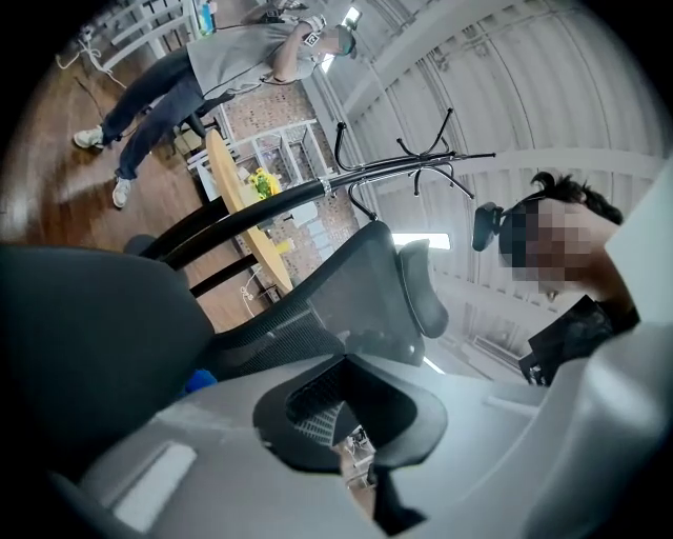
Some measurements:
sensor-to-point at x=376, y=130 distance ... 1.89 m
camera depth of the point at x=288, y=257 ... 2.40 m
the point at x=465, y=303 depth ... 1.93 m
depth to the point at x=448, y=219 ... 1.71 m
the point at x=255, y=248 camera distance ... 0.42 m
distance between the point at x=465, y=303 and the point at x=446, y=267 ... 0.59 m
